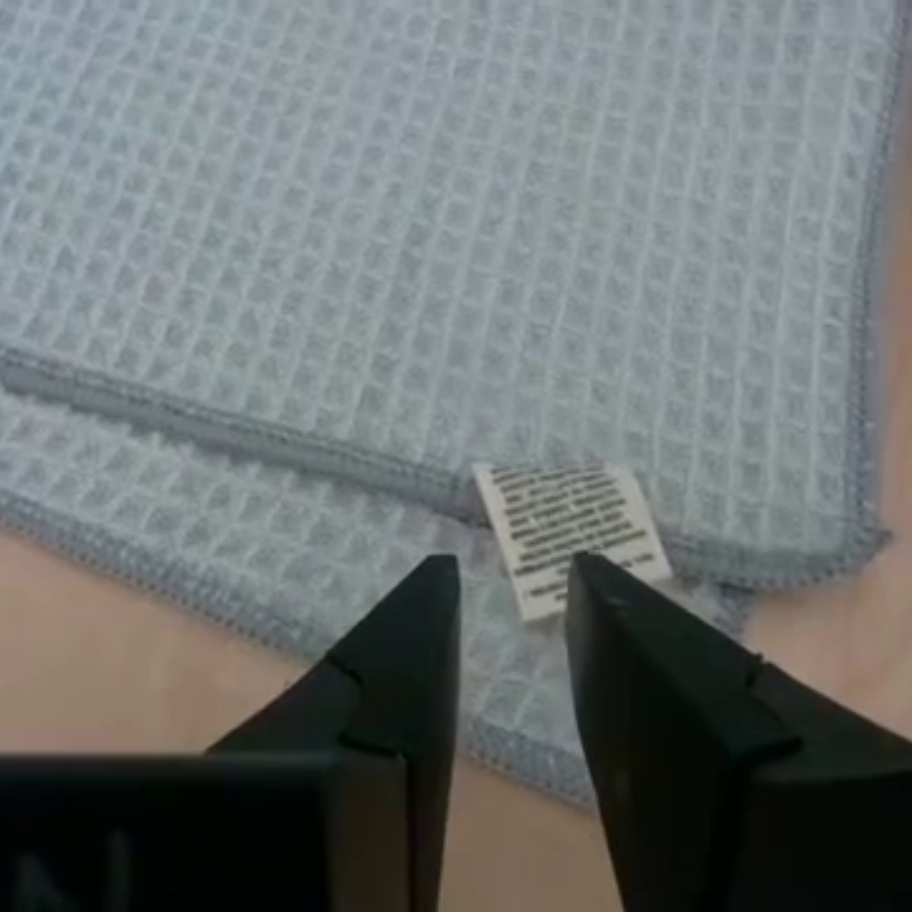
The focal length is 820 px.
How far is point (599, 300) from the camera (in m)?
0.171
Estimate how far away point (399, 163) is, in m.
0.185
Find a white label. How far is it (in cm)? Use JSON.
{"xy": [571, 530], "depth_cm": 14.9}
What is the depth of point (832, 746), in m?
0.059
